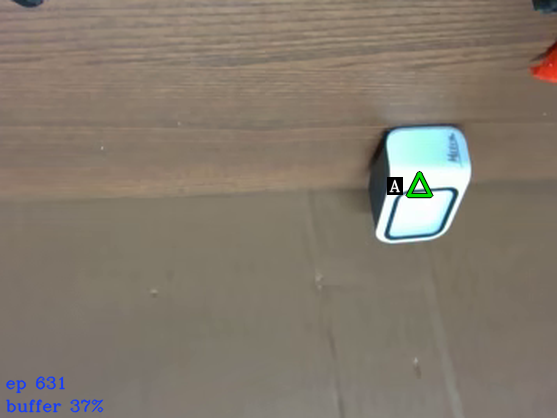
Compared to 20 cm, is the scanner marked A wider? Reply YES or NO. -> NO
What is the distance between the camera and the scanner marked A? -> 52.5 cm
